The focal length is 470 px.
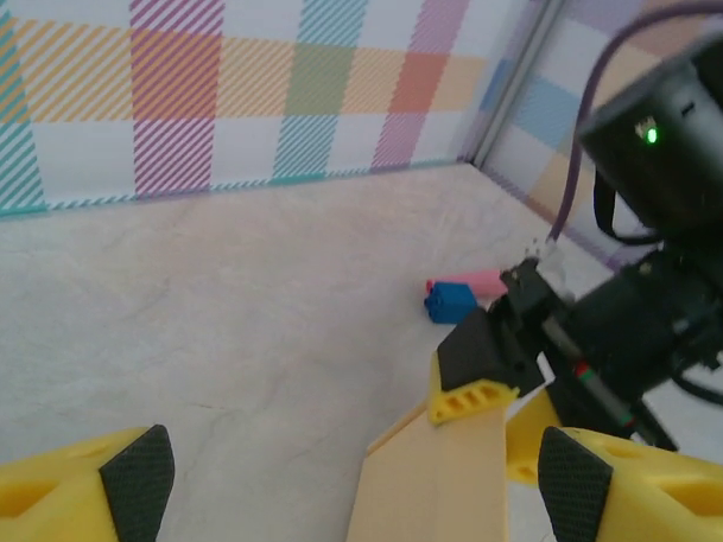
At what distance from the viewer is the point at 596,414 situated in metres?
0.23

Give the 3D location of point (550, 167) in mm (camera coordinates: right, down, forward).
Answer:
(321, -175, 798)

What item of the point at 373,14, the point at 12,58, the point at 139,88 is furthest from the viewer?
the point at 373,14

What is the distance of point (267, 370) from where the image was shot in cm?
38.0

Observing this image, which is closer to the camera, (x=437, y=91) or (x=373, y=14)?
(x=373, y=14)

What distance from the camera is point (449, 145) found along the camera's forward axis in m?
0.82

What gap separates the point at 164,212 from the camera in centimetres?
49.2

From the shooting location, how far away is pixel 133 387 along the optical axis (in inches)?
13.19

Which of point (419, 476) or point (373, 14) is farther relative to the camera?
point (373, 14)

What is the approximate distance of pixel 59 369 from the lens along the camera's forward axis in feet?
1.08

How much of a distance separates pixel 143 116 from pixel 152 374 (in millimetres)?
271

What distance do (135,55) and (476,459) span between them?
1.456 ft

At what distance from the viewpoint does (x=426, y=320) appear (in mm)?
482

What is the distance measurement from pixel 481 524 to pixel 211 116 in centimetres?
47.4

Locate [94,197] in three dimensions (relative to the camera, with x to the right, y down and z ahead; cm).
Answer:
(-28.4, -7.8, 48.7)

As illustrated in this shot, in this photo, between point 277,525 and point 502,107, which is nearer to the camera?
point 277,525

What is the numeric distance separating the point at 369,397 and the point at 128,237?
0.28 meters

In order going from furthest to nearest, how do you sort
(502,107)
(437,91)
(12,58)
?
(502,107) → (437,91) → (12,58)

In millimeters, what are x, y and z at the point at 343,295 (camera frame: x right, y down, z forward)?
(-18, 25, 476)

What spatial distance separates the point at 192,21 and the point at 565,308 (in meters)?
0.42

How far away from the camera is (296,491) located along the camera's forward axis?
31.2cm

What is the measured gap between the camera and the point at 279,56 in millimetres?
517

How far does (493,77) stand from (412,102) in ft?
0.60
